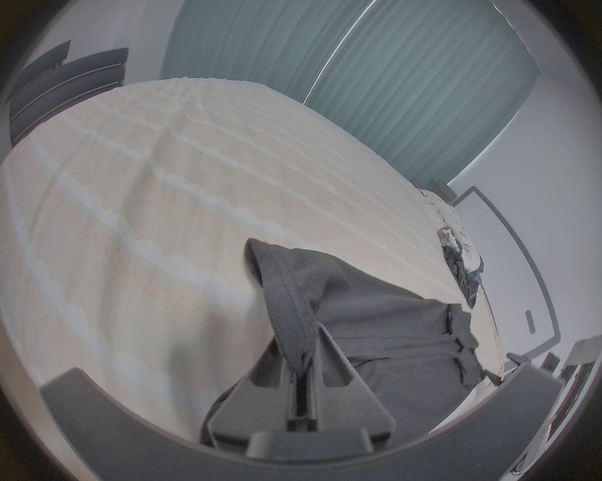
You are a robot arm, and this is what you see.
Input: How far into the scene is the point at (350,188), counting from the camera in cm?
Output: about 33 cm
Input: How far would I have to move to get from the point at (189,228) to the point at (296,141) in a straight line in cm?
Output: about 33 cm
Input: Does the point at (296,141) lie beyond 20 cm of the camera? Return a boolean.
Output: true
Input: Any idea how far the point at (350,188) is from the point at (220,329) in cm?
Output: about 34 cm
